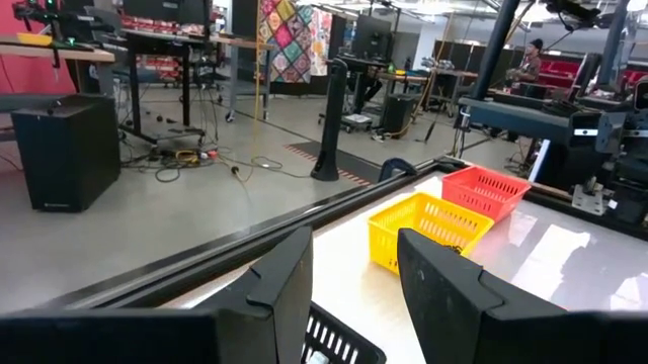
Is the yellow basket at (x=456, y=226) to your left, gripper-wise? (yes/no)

No.

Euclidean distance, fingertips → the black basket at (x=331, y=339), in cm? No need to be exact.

16 centimetres.

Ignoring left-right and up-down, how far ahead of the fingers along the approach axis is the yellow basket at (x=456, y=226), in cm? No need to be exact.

31 centimetres.

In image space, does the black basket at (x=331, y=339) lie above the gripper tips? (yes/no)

No.

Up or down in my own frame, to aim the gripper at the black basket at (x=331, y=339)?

Down.

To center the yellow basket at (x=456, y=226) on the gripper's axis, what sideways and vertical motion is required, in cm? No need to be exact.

Right: 17 centimetres / down: 15 centimetres.

